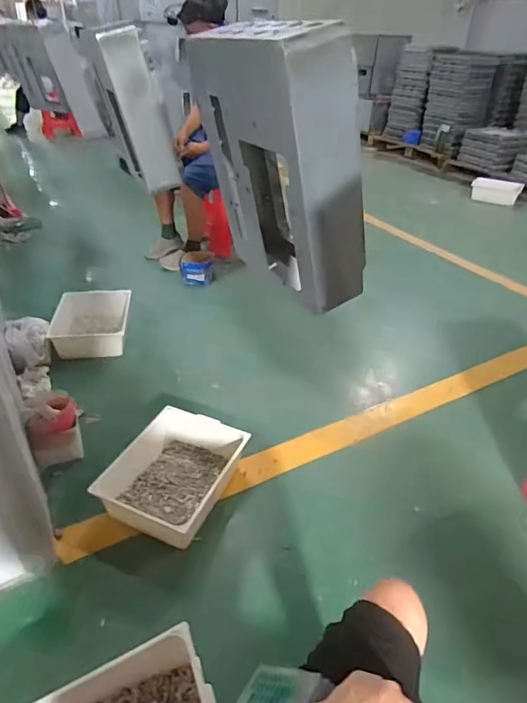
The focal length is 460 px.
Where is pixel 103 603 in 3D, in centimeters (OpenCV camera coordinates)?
(-35.0, 55.1, 101.5)

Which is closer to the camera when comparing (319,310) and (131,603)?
(319,310)

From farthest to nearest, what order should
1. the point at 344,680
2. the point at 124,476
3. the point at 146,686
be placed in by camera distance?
the point at 124,476
the point at 146,686
the point at 344,680

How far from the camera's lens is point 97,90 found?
2.055 m

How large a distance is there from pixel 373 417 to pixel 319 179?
3.085 ft

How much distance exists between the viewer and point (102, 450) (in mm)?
1422

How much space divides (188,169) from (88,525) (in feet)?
5.747

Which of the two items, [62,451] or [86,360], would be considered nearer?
[62,451]

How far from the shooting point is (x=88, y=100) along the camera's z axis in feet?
6.760

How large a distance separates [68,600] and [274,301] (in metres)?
1.131

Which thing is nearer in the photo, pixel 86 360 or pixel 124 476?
pixel 124 476

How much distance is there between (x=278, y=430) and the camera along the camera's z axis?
161.1 cm

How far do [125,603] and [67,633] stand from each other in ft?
0.408

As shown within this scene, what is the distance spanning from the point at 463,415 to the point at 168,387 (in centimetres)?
98.0

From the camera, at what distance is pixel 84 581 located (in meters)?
1.058

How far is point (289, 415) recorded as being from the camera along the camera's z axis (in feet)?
5.349

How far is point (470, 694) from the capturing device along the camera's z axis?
35.06 inches

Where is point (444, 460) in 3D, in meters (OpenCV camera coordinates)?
(0.545, 0.327, 1.399)

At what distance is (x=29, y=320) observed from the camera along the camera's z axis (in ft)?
5.633

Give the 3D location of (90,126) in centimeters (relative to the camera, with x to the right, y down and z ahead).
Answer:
(-79.0, -103.0, 212.4)

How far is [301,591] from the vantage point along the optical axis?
1075mm

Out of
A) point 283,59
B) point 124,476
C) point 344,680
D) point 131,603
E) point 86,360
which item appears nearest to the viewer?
point 344,680

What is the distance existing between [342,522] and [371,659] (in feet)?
2.275
